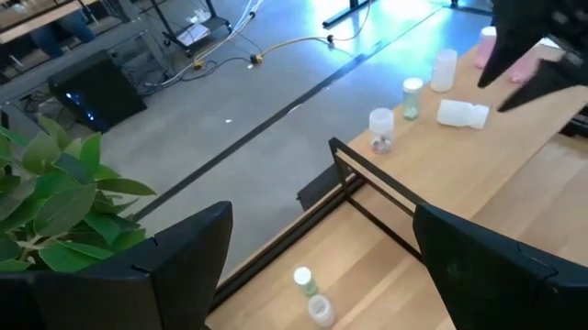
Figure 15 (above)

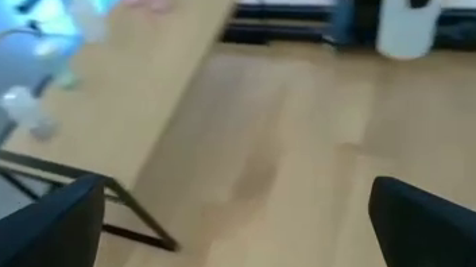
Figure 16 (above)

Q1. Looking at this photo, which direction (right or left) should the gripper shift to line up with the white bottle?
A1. Left

